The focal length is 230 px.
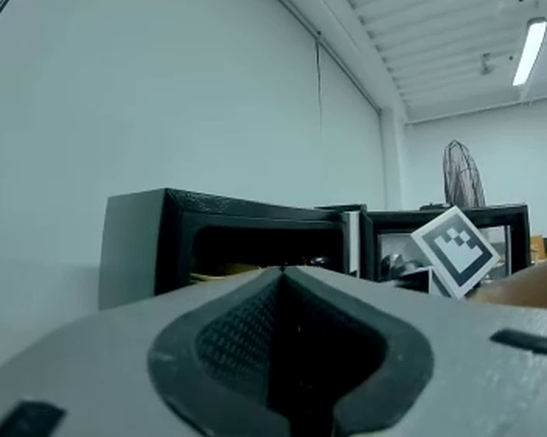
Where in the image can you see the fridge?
(226,241)

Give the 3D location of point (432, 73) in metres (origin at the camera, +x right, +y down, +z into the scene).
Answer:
(2.177, -1.808, 2.352)

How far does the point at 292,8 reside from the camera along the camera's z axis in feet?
4.24

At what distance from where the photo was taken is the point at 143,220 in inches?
9.97

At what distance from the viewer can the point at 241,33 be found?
3.238 ft

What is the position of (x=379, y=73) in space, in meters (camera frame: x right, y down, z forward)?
(1.270, -1.625, 2.222)

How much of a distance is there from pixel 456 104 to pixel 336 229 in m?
4.13

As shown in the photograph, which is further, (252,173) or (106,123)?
(252,173)

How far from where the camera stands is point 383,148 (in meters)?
2.83

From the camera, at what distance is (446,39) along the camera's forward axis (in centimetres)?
172.7

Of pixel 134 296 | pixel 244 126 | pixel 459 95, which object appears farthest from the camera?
pixel 459 95

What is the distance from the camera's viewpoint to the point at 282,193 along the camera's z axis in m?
1.29

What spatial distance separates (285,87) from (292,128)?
0.868ft

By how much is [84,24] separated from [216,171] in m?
0.75

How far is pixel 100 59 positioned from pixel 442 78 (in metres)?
3.74

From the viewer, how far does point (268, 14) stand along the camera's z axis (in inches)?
44.71

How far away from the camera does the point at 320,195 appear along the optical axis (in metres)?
1.60

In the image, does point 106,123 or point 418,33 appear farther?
point 418,33
